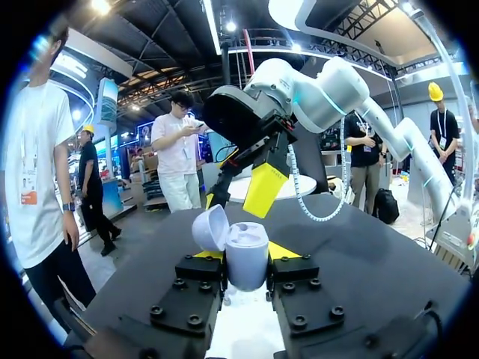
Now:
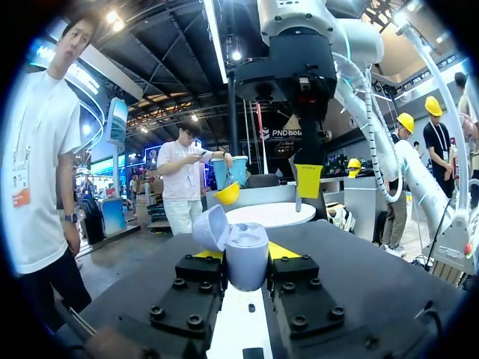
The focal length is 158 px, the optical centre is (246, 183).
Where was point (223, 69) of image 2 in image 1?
[216, 40]
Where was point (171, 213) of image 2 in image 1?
[168, 189]
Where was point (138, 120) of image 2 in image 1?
[129, 98]
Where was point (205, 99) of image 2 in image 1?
[197, 72]
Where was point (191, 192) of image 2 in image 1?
[187, 165]
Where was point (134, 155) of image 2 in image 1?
[126, 133]
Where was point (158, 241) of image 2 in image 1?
[155, 219]
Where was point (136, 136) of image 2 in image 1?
[128, 115]
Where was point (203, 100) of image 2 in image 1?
[196, 73]
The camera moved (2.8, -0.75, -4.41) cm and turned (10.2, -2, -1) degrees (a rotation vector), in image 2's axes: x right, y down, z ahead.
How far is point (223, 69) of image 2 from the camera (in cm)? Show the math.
Same point in image 1: (216, 40)
Lens distortion: too large to triangulate
Depth by eye ≈ 242.5 cm
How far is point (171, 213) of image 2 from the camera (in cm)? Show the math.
Same point in image 1: (168, 189)
Lens distortion: too large to triangulate
Depth by eye ≈ 113.7 cm
